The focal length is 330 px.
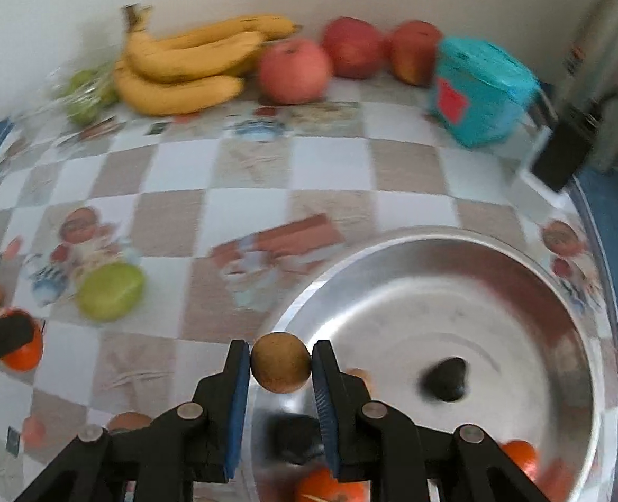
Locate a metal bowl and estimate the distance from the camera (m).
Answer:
(411, 241), 0.194 m

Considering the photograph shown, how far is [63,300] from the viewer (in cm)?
21.5

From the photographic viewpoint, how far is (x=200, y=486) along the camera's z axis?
152mm

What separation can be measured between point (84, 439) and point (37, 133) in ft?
1.711

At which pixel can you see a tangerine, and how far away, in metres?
(26,353), 0.118 metres

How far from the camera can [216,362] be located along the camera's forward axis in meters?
0.193

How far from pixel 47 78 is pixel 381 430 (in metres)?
0.601

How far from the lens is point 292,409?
0.176 metres

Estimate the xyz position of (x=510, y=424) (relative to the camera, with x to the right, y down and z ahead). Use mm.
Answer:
(138, 111, 163)

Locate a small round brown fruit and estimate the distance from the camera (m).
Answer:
(281,364), 0.121 m

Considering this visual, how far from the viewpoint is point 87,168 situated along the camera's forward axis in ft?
0.933

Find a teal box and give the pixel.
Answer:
[479, 89]

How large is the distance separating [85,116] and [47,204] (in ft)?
0.428

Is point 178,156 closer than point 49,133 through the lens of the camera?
Yes

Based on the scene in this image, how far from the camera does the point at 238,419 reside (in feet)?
0.268

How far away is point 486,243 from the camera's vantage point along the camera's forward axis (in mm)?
190

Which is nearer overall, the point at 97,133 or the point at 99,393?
the point at 99,393

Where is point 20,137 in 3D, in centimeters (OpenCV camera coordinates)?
(-46.4, -19.8, 35.0)

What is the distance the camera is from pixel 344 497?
12.8cm

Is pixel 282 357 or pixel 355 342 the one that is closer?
pixel 282 357

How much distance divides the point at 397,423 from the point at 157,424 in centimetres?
6.2
